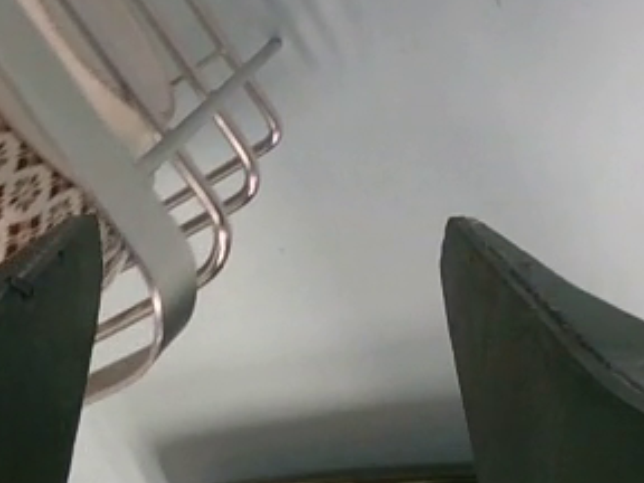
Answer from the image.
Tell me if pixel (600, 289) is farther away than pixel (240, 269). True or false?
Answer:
False
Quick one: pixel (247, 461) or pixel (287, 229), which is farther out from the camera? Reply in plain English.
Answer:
Pixel (247, 461) is the more distant one.
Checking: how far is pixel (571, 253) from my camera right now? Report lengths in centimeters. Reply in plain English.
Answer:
Depth: 24.6 centimeters.
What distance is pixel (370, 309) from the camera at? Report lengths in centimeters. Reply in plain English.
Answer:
Close to 28.1 centimeters.
